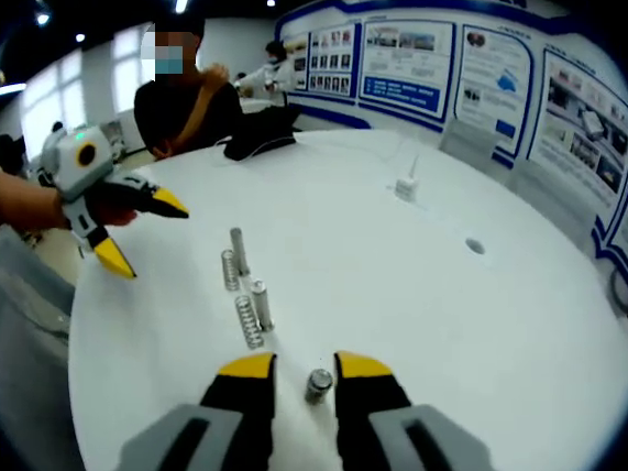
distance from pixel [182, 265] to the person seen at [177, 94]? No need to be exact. about 625 mm
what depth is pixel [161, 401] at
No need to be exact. about 124 mm
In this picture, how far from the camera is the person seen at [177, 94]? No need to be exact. about 538 mm
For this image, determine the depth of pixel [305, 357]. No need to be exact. about 179 mm
